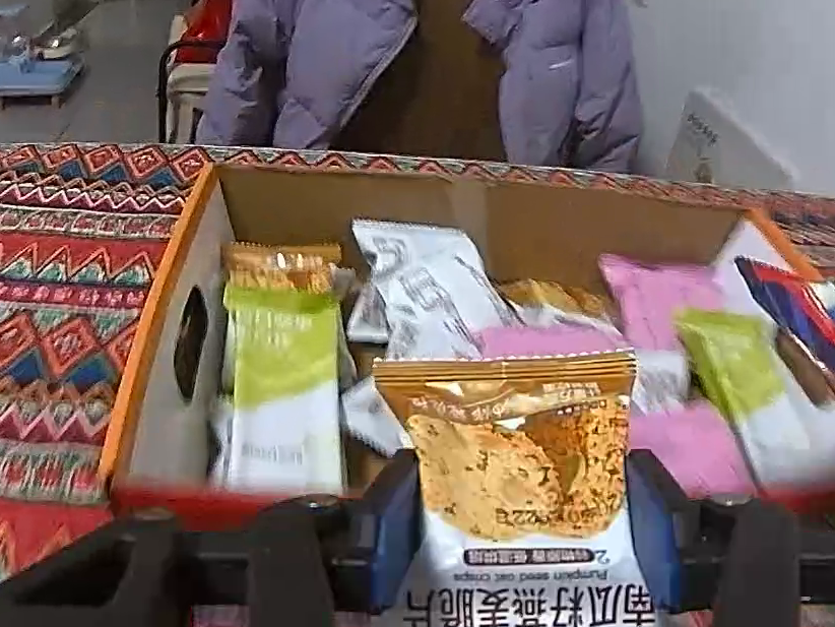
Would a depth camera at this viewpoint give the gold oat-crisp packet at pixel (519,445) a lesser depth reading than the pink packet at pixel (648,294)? yes
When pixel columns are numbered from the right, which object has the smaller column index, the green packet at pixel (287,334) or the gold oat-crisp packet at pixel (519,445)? the gold oat-crisp packet
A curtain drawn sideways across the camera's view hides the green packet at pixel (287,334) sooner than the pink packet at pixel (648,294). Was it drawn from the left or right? left
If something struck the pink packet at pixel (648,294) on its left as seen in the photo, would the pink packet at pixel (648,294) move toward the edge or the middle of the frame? the edge
